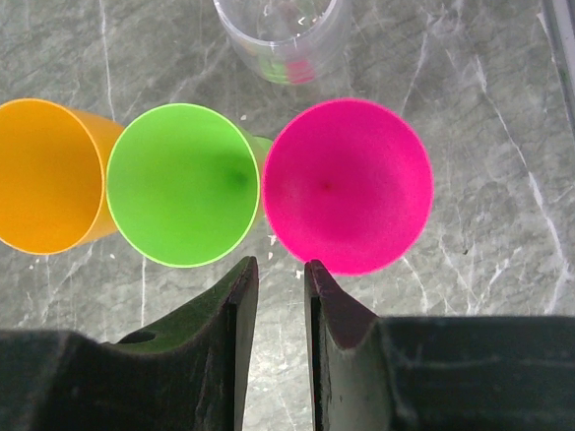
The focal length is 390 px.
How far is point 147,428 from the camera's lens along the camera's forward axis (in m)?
0.052

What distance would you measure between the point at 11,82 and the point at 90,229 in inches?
10.96

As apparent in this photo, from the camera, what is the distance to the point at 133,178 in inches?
8.60

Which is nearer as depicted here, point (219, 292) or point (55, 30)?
point (219, 292)

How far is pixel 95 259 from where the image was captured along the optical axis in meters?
0.393

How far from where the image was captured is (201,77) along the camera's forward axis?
356 millimetres

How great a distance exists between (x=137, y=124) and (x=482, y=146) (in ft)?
0.912

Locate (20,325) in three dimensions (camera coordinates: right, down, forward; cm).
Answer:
(-28.6, 11.8, 41.6)

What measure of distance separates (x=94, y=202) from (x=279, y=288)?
0.177 m

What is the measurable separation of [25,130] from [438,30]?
31.6 centimetres

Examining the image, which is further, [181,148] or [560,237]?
[560,237]

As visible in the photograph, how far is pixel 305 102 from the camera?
0.346 m

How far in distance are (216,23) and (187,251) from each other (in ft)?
0.765

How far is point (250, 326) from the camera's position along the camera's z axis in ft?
0.461

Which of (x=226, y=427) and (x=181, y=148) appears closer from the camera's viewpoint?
(x=226, y=427)

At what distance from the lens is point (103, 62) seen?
367 mm

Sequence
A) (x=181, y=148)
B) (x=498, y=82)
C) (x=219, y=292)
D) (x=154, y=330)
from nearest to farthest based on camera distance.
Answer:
1. (x=154, y=330)
2. (x=219, y=292)
3. (x=181, y=148)
4. (x=498, y=82)

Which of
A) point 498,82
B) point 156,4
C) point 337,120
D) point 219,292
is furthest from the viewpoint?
point 156,4

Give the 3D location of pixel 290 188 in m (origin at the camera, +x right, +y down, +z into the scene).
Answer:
(0.002, -0.014, 0.207)

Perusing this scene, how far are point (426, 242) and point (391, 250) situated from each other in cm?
17.0

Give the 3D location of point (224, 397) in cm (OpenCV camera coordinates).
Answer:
(-1.4, 4.2, 8.9)

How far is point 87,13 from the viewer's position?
36.3 cm

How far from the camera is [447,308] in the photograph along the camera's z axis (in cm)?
35.0
